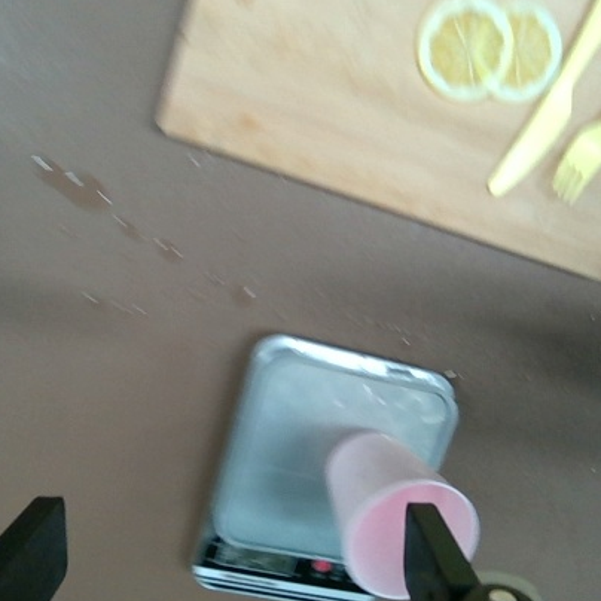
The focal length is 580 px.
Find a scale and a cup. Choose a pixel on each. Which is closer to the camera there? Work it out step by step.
Scale: at (270, 543), depth ~ 40.6 cm
Cup: at (375, 476), depth ~ 32.9 cm
Comparison: 32.9 < 40.6
Closer: cup
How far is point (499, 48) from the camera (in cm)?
35.8
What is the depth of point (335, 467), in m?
0.378
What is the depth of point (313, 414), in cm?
38.2
